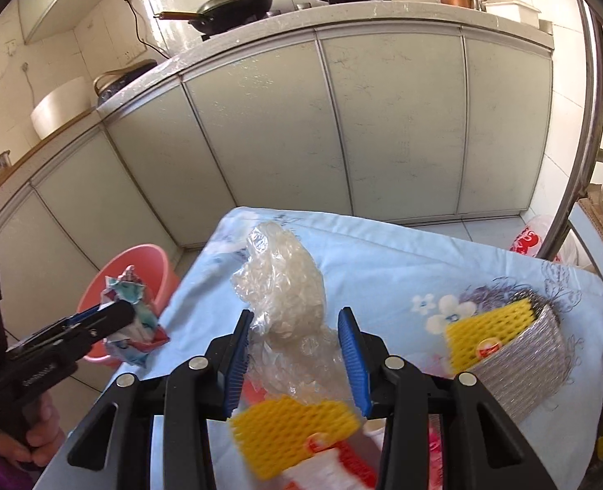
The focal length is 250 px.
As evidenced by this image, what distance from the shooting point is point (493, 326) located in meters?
0.145

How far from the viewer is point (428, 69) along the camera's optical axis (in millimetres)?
486

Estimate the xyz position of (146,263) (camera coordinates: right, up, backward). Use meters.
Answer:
(-0.280, -0.032, -0.398)

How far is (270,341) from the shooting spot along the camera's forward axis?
11.1 cm

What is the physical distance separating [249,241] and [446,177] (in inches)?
31.27

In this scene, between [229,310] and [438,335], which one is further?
[229,310]

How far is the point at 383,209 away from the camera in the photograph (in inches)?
33.20

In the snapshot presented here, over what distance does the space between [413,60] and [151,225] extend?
1074 mm

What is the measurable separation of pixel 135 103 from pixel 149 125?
3.82 inches

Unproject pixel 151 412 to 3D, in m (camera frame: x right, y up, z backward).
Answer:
(-0.049, -0.054, -0.058)

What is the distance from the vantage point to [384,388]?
6.8 centimetres

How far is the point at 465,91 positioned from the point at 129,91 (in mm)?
997

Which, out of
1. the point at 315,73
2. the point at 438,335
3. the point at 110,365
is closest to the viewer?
the point at 438,335

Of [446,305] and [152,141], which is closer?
[446,305]

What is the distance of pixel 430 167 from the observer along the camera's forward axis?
0.701 m

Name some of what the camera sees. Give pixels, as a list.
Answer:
- silver corrugated sleeve [530, 374]

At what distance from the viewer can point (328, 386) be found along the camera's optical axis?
11.4 centimetres

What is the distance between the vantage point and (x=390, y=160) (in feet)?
2.316
